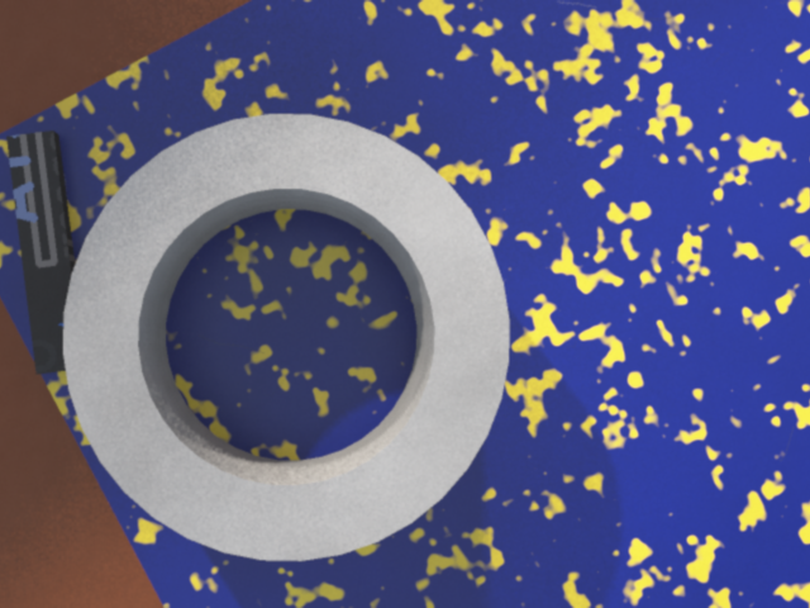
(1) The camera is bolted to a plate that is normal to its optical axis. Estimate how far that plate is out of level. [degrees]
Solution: 5
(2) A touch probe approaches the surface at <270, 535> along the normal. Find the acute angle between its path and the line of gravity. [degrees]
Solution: 0
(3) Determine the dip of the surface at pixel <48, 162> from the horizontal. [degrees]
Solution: 0
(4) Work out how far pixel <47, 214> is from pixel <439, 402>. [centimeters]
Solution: 13.0
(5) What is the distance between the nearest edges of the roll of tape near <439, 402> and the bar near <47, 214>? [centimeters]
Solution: 0.5
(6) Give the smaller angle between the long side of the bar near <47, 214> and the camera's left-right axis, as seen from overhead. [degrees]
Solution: 82
